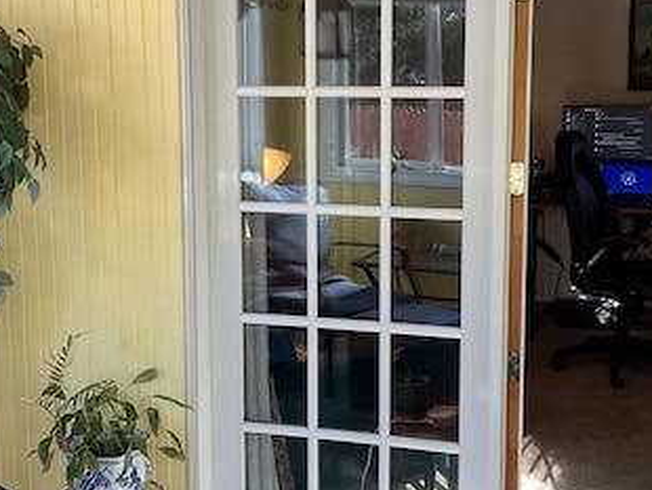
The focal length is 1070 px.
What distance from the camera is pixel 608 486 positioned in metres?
3.93

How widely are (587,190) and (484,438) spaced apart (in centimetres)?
237

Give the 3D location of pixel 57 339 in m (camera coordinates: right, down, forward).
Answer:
(-0.80, 0.28, 3.22)

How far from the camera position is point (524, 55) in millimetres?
2763

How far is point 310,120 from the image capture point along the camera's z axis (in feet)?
9.72

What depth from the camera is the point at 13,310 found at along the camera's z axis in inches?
127

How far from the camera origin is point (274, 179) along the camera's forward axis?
120 inches

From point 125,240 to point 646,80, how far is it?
391 cm

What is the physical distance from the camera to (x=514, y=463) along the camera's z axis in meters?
2.98

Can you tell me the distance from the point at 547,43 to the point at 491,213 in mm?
3612

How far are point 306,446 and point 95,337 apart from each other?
2.29ft

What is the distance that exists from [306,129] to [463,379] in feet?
2.69

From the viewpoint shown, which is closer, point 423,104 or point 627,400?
point 423,104

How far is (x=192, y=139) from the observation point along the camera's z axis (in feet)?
9.83

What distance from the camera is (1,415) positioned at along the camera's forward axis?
10.8 feet

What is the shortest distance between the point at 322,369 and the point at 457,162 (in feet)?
2.36

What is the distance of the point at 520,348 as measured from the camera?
2918 millimetres

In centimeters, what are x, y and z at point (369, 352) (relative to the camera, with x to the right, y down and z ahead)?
(12, 31, 306)

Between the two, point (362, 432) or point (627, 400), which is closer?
point (362, 432)

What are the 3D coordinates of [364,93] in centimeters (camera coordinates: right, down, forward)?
(11, -41, 290)

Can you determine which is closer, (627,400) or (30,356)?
(30,356)
